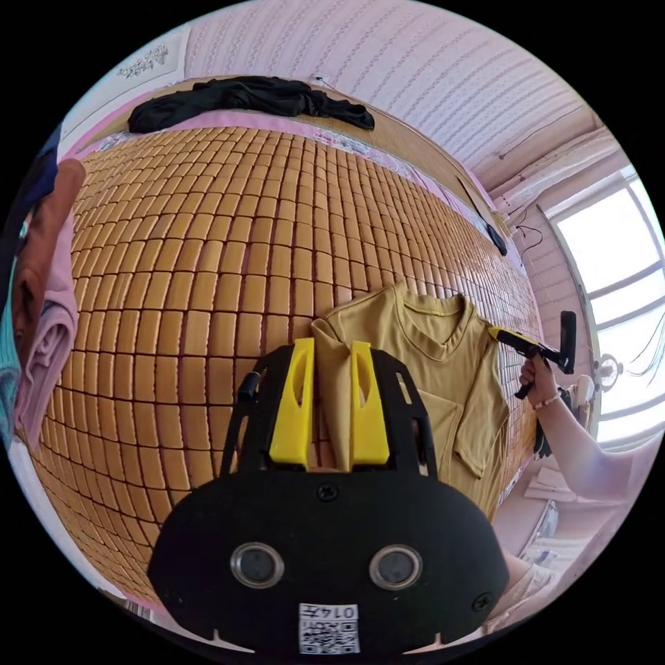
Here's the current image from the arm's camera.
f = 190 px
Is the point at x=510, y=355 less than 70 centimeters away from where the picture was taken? yes
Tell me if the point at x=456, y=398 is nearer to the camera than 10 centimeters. no
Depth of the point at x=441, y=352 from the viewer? 28.9 centimeters
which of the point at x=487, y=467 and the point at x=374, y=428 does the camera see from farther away the point at x=487, y=467
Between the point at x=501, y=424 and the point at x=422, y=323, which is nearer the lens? the point at x=422, y=323
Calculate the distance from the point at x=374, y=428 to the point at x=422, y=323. 25.7 centimeters
